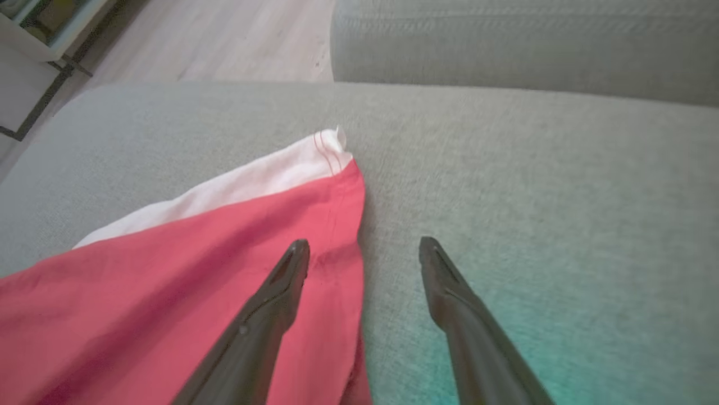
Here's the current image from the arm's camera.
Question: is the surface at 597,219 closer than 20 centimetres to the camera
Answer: yes

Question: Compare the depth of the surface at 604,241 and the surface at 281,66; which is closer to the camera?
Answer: the surface at 604,241

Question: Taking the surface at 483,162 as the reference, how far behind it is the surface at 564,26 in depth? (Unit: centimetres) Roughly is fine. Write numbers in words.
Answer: seven centimetres

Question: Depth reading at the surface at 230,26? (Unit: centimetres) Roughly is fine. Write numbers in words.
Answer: one hundred fourteen centimetres

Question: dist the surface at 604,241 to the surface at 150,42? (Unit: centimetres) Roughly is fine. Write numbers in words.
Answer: two hundred three centimetres

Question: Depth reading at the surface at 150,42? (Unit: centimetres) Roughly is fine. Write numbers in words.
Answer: one hundred forty-one centimetres

